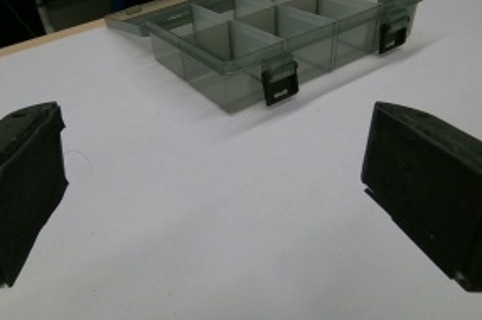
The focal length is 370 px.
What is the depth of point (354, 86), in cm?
26.6
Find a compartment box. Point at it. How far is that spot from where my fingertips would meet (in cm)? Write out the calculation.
Where the fingertips would meet: at (221, 127), depth: about 11.2 cm
Compartment box: at (250, 34), depth: about 28.0 cm
Forward = object depth - fingertip depth = 28.0 - 11.2 = 16.8 cm
Right of the fingertips: about 3.7 cm
Down from the fingertips: about -6.9 cm
Straight-line distance = sqrt(forward^2 + right^2 + down^2) = sqrt(16.8^2 + 3.7^2 + (-6.9)^2) = 18.5 cm
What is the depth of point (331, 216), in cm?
17.4
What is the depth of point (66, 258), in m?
0.17
